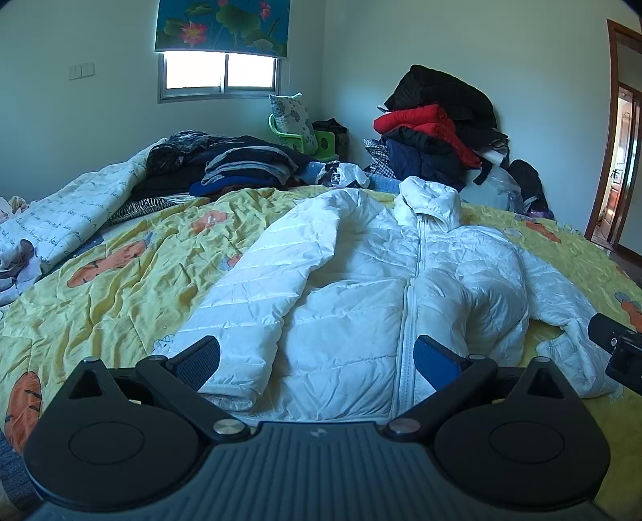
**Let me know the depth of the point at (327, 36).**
Around 2.38 m

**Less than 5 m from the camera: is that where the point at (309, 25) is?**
Yes

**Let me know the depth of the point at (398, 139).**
Around 1.68 m

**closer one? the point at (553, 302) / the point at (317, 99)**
The point at (553, 302)

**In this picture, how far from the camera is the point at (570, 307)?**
Around 0.31 m

